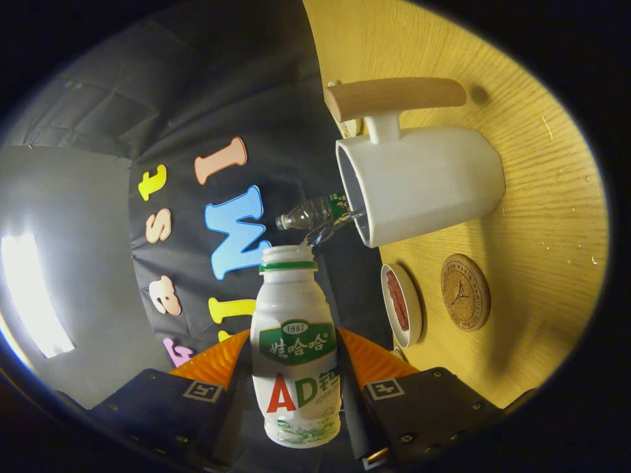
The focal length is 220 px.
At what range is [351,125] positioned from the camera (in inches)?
15.97

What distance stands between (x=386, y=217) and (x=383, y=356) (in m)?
0.090

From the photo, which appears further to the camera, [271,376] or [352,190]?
[352,190]

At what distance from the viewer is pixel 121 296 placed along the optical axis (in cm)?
93.2

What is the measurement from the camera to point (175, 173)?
88.9 centimetres

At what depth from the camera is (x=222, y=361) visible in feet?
0.279

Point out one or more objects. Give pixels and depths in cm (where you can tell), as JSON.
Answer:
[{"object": "wooden table", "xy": [535, 164]}, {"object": "small white dish", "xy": [402, 305]}, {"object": "clear plastic bottle", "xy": [310, 213]}, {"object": "wooden handle", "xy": [394, 97], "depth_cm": 9.2}, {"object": "round cork coaster", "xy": [465, 292], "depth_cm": 18.5}]

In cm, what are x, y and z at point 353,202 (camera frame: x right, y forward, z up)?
(3.4, 18.5, 3.4)

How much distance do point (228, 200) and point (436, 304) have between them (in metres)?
0.839

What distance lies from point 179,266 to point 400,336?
95.9cm

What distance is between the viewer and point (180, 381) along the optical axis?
55 mm

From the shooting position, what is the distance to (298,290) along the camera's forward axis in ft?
0.378

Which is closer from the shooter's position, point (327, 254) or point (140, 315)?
point (327, 254)

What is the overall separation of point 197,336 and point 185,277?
34.5cm

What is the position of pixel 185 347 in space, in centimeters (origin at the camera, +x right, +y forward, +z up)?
(-67.5, 83.2, -67.0)

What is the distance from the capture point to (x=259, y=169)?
82.3 cm

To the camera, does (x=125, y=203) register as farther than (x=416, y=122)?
Yes

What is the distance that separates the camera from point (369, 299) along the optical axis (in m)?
0.726
